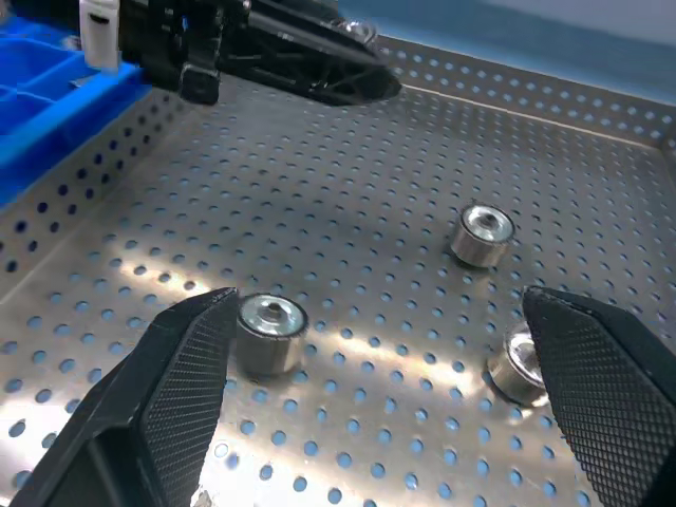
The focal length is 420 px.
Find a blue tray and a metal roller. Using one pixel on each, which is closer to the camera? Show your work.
Blue tray: at (50, 115), depth ≈ 23.6 cm
Metal roller: at (482, 237), depth ≈ 26.8 cm
Depths: 23.6 < 26.8
Closer to the camera: blue tray
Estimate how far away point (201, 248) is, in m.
0.263
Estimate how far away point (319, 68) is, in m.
0.174
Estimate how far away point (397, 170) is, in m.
0.349
